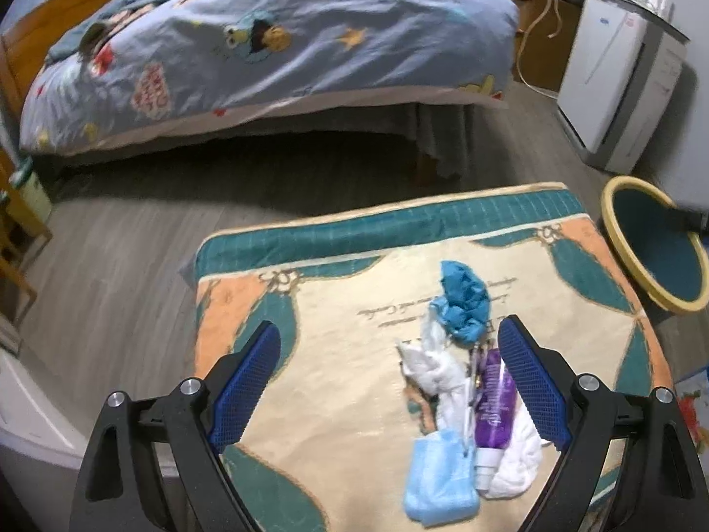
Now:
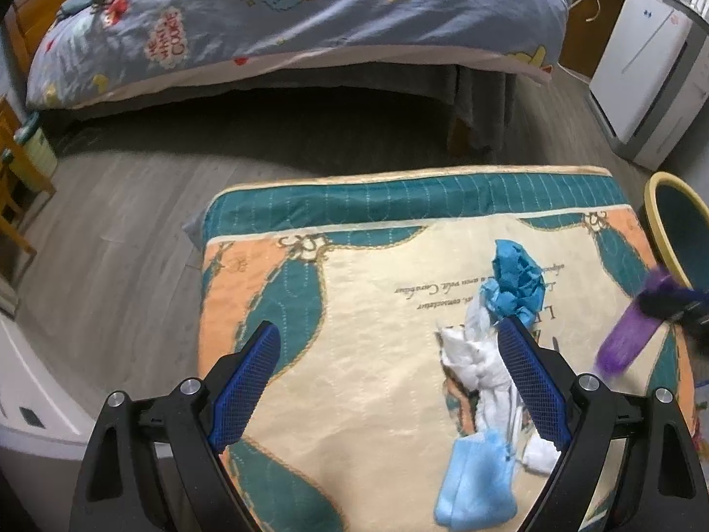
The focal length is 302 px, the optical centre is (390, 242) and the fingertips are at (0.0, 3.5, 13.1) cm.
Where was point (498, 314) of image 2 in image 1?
[449, 326]
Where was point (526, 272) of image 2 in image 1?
[471, 287]
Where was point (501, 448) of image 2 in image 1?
[457, 444]
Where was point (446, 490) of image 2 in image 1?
[410, 484]
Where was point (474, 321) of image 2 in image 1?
[426, 333]
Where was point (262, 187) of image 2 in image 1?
[242, 231]
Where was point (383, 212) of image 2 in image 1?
[345, 247]
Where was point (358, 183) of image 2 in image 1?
[323, 222]
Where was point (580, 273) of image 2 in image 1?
[534, 283]
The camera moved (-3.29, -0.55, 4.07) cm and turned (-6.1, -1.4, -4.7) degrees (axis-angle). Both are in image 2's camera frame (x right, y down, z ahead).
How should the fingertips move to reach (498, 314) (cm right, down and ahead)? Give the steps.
Same point in image 1: (449, 326)
Lens distortion: too large to triangulate
Depth ≈ 23.0 cm
Right of the camera ≈ 8.8 cm
Down from the camera ≈ 5.9 cm
Offset = (right, down, depth) - fingertips = (8.8, 5.9, 23.0) - (0.0, 3.5, 13.1) = (8.8, 2.4, 9.9) cm
Between the fingers? no
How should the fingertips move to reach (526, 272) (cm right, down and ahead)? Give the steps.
Same point in image 1: (471, 287)
Lens distortion: too large to triangulate
Depth ≈ 22.3 cm
Right of the camera ≈ 10.9 cm
Down from the camera ≈ 2.4 cm
Offset = (right, down, depth) - fingertips = (10.9, 2.4, 22.3) - (0.0, 3.5, 13.1) = (10.9, -1.1, 9.2) cm
Between the fingers? no
